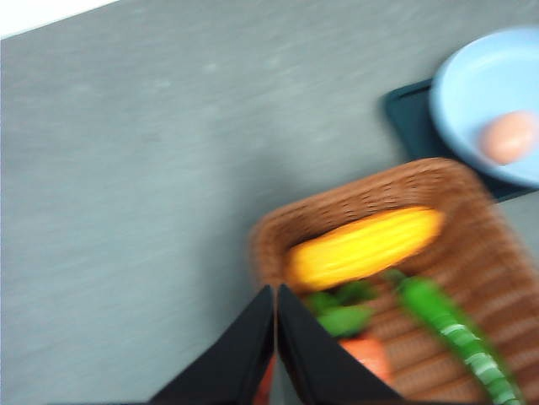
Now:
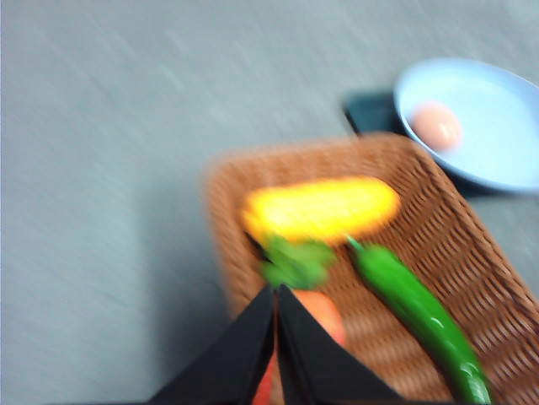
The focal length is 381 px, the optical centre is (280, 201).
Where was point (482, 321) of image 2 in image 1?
[521, 344]
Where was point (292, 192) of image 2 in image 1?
[335, 237]
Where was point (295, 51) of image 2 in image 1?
[329, 49]
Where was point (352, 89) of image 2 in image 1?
[391, 86]
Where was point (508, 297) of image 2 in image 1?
out of view
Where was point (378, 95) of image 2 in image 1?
[419, 89]
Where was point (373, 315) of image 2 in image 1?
[419, 339]
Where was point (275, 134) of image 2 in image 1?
[317, 152]
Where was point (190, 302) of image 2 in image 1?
hidden
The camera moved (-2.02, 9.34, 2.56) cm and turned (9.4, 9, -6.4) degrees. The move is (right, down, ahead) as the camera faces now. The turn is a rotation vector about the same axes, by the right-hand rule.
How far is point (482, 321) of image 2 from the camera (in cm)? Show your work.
Same point in image 1: (521, 344)
Lens distortion: small
Without the rotation = (521, 344) rotated by (-9.4, -9, 6.4) degrees = (439, 429)
Parallax in y = 429 - 321 = 108 px
Pixels from centre = 429 - 201 = 228 px
Depth = (focal length · move down - pixels from centre · move ahead) / parallax = (381 · 9.34 - 228 · 2.56) / 108 = (3558.54 - 583.68) / 108 = 2974.86 / 108 = 27.5 cm
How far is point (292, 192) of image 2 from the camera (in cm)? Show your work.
Same point in image 1: (335, 237)
Lens distortion: small
Without the rotation = (335, 237) rotated by (-9.4, -9, 6.4) degrees = (268, 304)
Parallax in y = 304 - 192 = 112 px
Pixels from centre = 304 - 201 = 103 px
Depth = (focal length · move down - pixels from centre · move ahead) / parallax = (381 · 9.34 - 103 · 2.56) / 112 = (3558.54 - 263.68) / 112 = 3294.86 / 112 = 29.4 cm
